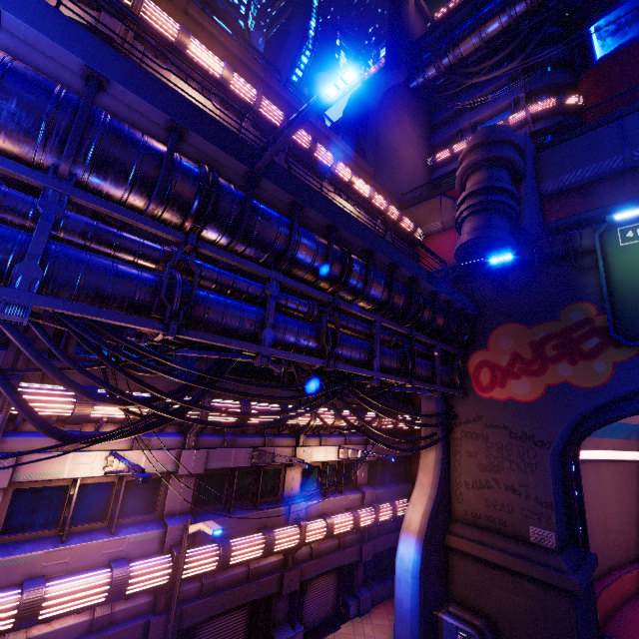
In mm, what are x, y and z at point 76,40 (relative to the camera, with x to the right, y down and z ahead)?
(-4355, -4998, 5723)

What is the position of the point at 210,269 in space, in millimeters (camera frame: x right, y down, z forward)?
(-3045, -1404, 8898)

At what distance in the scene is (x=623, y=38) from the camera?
84.7 feet

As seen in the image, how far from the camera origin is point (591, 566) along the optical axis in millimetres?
13867

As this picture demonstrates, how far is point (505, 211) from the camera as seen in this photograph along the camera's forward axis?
594 inches

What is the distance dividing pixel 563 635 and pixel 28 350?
65.6ft

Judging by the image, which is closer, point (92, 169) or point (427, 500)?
point (92, 169)

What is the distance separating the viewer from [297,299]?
11.1m

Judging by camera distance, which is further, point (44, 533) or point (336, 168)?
point (336, 168)

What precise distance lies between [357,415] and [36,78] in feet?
40.3

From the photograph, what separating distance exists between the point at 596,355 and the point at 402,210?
683 inches

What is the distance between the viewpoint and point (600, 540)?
1981 centimetres

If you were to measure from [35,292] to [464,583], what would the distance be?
65.3 ft

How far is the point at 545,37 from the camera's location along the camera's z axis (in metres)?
30.2

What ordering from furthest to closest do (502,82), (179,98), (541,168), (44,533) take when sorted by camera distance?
(502,82) > (541,168) > (44,533) > (179,98)

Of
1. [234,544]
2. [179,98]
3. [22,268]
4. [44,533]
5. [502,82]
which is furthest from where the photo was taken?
[502,82]

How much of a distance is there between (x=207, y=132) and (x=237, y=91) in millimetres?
8766

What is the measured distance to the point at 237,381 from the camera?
8.53 meters

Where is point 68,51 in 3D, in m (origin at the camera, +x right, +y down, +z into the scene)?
(-4.41, -4.71, 5.61)

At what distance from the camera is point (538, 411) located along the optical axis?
1498 centimetres

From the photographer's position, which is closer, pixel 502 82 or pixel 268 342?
pixel 268 342

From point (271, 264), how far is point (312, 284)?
1636 millimetres

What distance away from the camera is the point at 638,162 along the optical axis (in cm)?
1611
